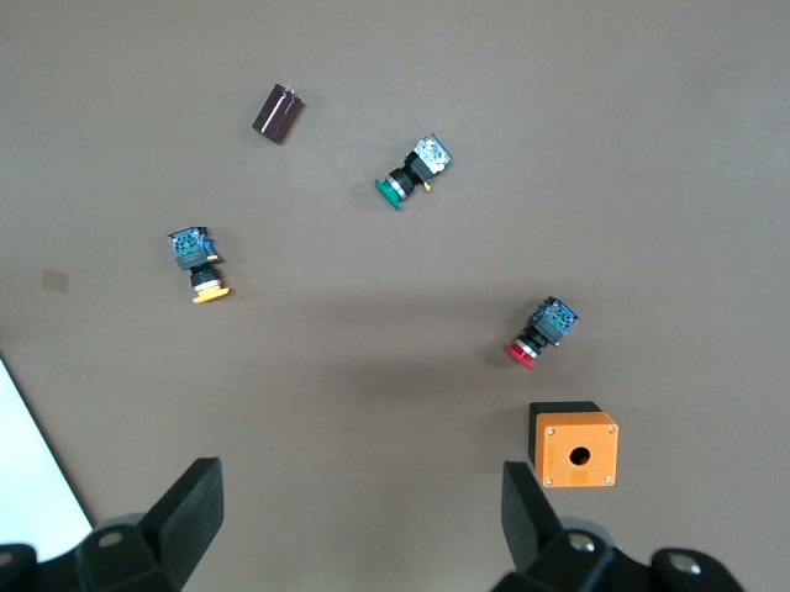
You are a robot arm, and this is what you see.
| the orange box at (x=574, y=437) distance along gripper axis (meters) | 0.318 |
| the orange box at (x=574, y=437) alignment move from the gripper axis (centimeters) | 19.8 to the right, 12.3 down |
